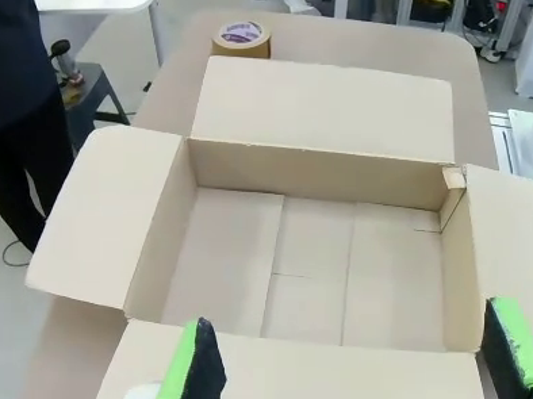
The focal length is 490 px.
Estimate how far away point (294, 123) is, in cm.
63.0
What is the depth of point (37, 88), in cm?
95.1
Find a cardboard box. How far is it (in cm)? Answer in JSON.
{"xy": [292, 226], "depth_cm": 65.1}
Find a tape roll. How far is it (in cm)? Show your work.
Position in the image: (238, 38)
Endpoints: (213, 39), (269, 39)
Size in pixels = 269 - 213 = 56 px
Physical size ≈ 10.2 cm
Distance from the camera = focal length · physical size / size in pixels = 490 · 10.2 / 56 = 89.2 cm
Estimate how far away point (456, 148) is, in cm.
76.3
